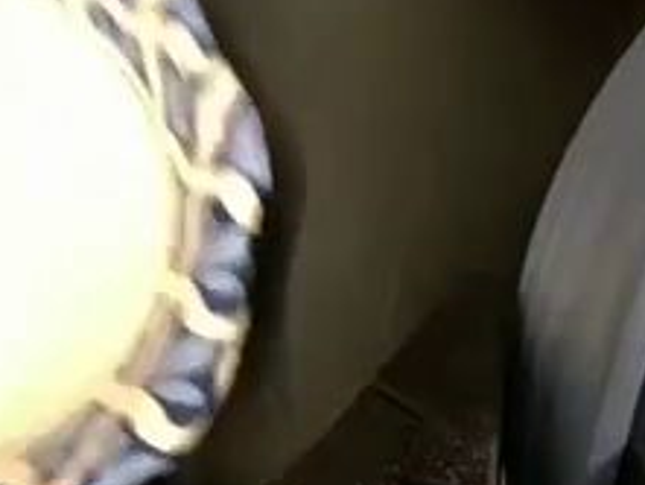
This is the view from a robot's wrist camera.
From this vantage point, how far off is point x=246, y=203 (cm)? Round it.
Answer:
Approximately 22 cm.
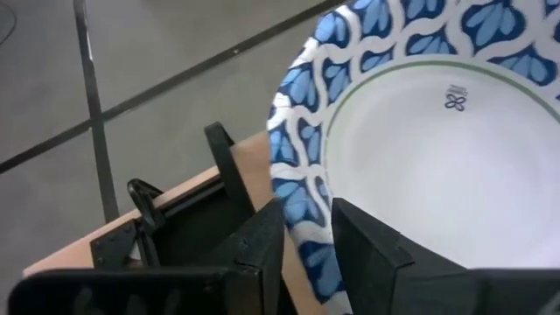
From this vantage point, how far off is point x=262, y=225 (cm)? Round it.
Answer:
Approximately 8 cm.
